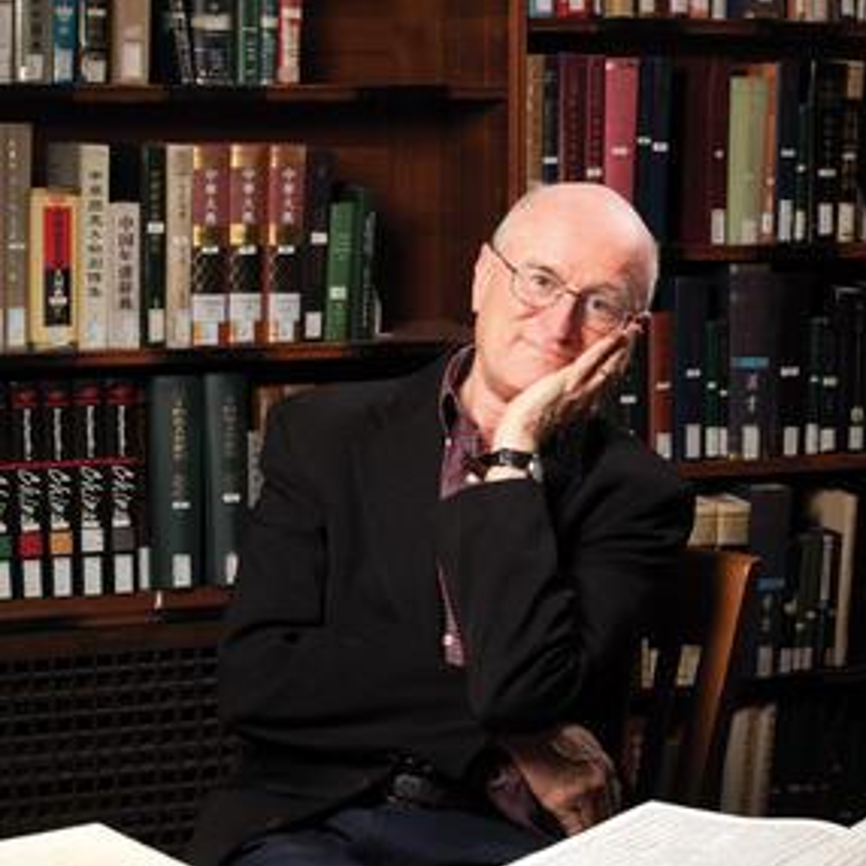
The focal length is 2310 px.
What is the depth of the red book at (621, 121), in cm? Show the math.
Endpoints: (621, 57), (618, 192)
Physical size ≈ 21.0 cm
Size in the image = √((621 − 618)² + (192 − 57)²) = 135 px
Depth = focal length × physical size ÷ size in the image = 2310 × 21.0 ÷ 135 = 359.3 cm
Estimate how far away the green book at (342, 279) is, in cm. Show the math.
Endpoints: (343, 199), (336, 342)
Physical size ≈ 21.5 cm
Size in the image = √((343 − 336)² + (342 − 199)²) = 143 px
Depth = focal length × physical size ÷ size in the image = 2310 × 21.5 ÷ 143 = 347.3 cm
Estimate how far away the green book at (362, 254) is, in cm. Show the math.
Endpoints: (363, 190), (365, 340)
Physical size ≈ 22.6 cm
Size in the image = √((365 − 363)² + (340 − 190)²) = 150 px
Depth = focal length × physical size ÷ size in the image = 2310 × 22.6 ÷ 150 = 348.0 cm
